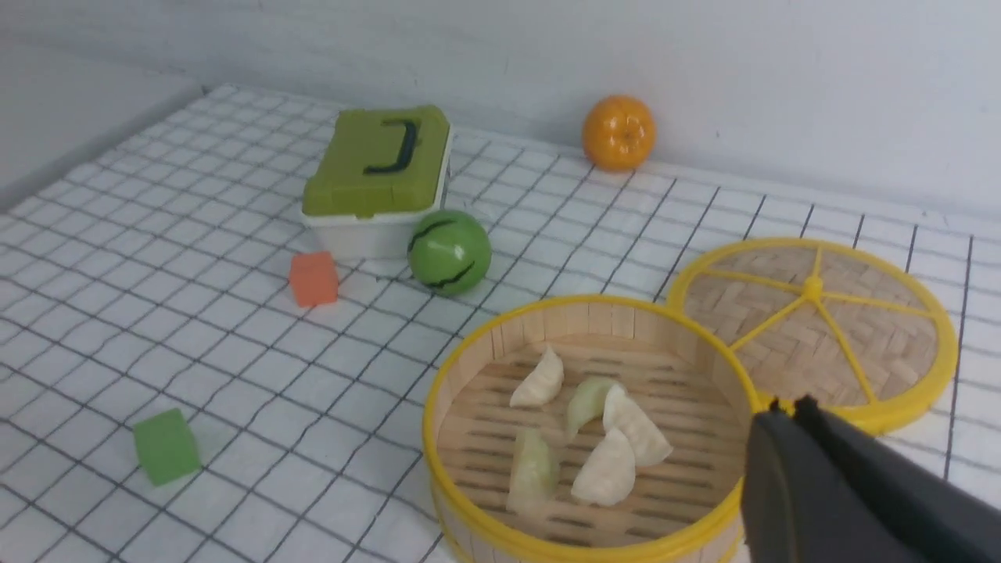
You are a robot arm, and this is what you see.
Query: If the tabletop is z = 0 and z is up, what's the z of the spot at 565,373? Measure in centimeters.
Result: 2.6
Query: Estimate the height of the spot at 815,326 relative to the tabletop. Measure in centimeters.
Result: 3.7
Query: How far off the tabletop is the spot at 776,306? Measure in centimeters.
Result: 3.6
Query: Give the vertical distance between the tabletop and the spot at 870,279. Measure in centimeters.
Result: 3.1
